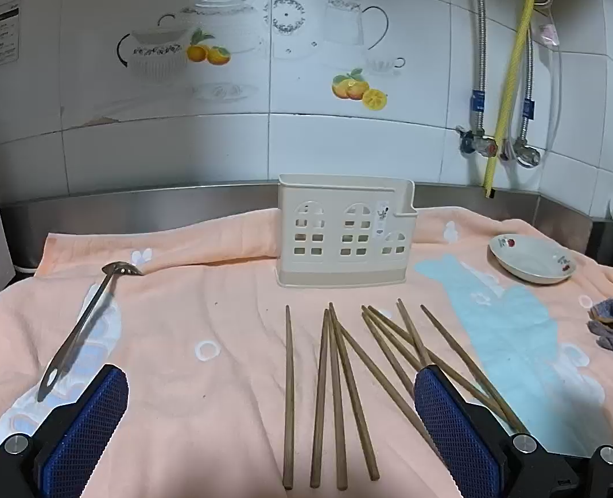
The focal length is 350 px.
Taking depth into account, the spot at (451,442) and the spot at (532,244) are 0.702 metres apart.
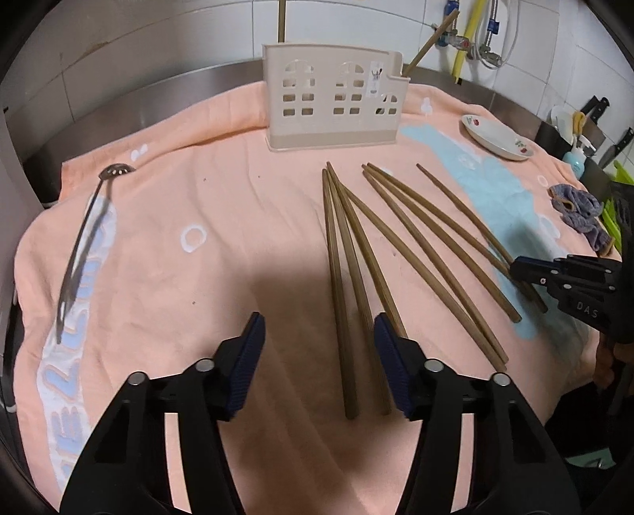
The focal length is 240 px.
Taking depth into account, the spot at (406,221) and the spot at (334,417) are 0.175 metres apart.
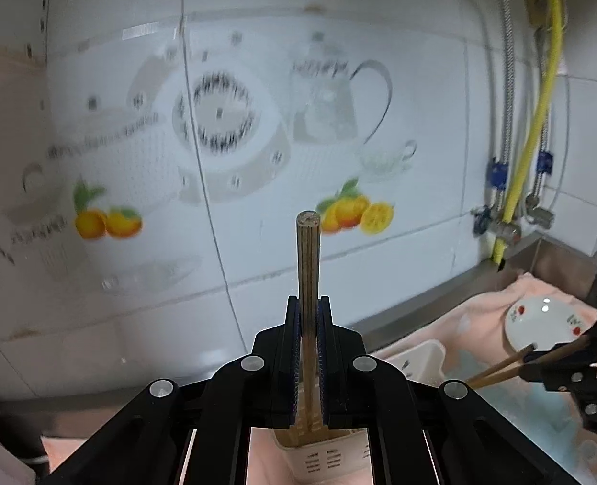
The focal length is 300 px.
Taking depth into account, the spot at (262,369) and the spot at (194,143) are 0.198 metres apart.
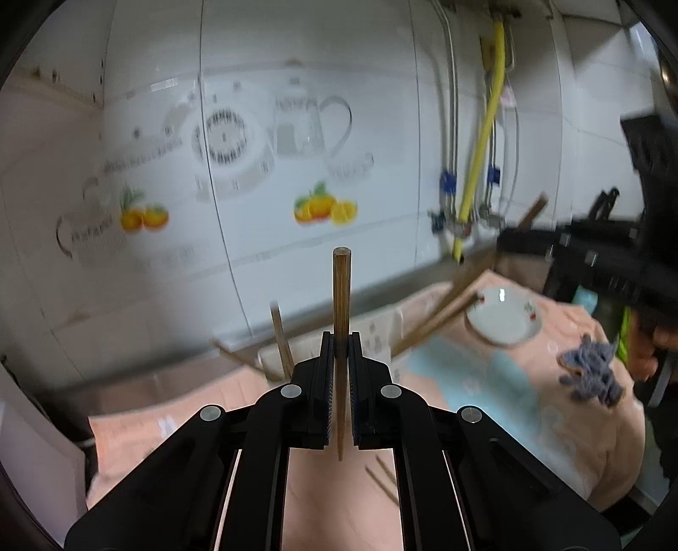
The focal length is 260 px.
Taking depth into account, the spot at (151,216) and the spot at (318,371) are 0.281 metres apart.
